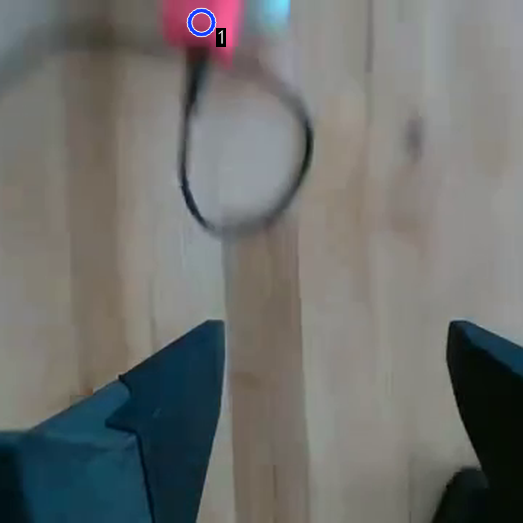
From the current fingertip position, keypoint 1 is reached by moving 0.057 meters to the left, 0.083 meters up and 0.144 meters forward.
